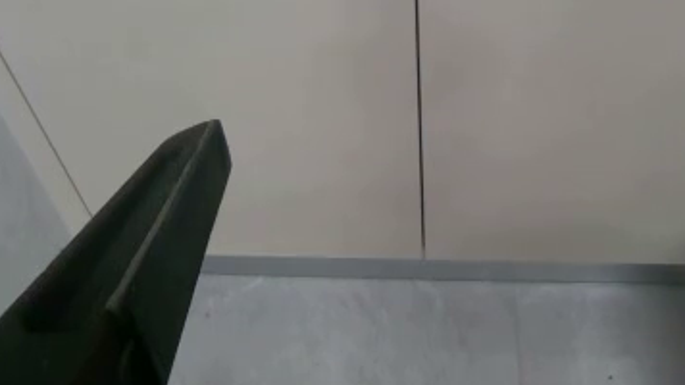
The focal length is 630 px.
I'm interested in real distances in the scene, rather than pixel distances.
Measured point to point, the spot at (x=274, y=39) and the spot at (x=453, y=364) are 18.3 inches apart.
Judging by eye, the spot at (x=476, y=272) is 33.3 inches from the camera.
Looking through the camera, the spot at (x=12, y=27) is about 22.2 inches away.
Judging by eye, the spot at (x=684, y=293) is 31.1 inches from the camera.
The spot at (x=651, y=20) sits 18.8 inches from the camera.
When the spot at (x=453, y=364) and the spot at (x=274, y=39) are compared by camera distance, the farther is the spot at (x=453, y=364).
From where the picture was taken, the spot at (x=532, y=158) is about 23.9 inches away.
